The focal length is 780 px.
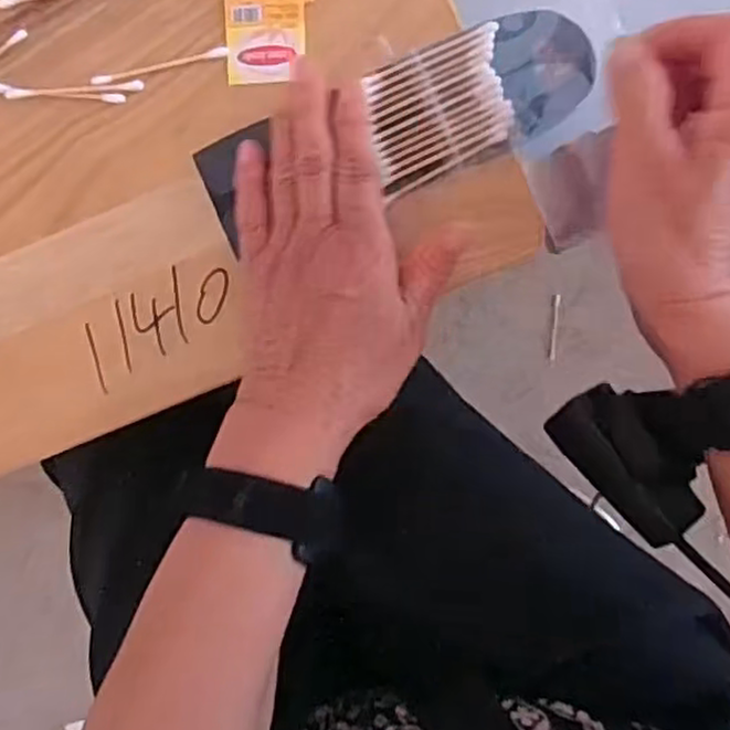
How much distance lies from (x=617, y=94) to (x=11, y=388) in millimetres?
328

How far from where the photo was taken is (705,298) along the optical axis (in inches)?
12.15

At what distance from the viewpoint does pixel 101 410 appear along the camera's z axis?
39.7 cm

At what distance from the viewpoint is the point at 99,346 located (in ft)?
1.287

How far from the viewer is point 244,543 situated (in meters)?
0.314

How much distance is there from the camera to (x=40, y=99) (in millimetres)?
378

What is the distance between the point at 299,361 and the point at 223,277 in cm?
7.7

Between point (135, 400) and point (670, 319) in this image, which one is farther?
point (135, 400)

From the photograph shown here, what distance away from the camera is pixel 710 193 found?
294 mm

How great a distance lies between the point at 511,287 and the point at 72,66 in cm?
60.1

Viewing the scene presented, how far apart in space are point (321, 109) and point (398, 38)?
58 millimetres

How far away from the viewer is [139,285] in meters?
0.388

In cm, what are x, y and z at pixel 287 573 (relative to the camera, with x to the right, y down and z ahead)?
(-3.2, 8.5, 32.5)

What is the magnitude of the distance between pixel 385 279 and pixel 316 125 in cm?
7.8

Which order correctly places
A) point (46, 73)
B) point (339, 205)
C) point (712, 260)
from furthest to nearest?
point (46, 73) → point (339, 205) → point (712, 260)

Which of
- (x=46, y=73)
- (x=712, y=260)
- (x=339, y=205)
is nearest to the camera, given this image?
(x=712, y=260)

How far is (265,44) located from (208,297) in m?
0.128

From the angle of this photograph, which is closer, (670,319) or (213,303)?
(670,319)

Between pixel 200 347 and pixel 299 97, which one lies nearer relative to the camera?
pixel 299 97

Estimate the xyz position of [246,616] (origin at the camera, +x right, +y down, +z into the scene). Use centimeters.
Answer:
(-4.6, 9.8, 30.9)

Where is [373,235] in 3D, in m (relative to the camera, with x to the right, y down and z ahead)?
(0.004, -0.057, 0.339)

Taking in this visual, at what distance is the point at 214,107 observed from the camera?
0.375 m

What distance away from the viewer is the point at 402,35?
1.195ft
